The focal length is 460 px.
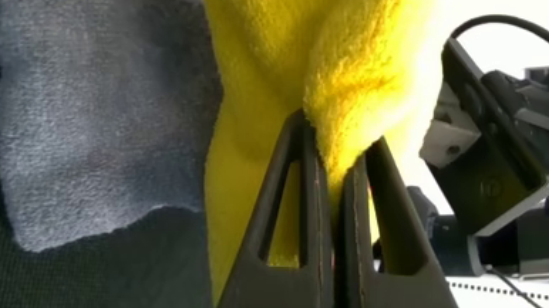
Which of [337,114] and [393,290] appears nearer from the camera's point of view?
[393,290]

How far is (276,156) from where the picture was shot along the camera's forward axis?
0.344ft

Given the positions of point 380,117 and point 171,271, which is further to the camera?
point 171,271

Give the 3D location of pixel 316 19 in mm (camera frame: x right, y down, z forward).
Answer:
(10, -33, 112)

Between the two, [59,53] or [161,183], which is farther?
[161,183]

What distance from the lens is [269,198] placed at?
0.310 ft

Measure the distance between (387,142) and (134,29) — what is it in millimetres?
96

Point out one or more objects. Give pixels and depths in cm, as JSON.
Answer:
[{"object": "yellow cloth", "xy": [317, 19], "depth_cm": 11.2}, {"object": "grey towel", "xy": [91, 134], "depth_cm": 15.6}]

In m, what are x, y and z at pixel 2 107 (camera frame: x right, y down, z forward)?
(-0.088, -0.015, 0.149)

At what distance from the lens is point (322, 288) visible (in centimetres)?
7.9

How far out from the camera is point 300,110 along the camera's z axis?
11.5cm

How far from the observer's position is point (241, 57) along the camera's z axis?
0.128 m

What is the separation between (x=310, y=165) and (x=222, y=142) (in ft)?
0.162

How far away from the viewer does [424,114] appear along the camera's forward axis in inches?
4.41

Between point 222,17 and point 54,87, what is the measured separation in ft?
0.197

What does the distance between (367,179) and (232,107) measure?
5.3 cm

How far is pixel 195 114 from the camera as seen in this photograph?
17.5 cm

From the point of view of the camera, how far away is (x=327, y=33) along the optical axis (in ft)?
0.348
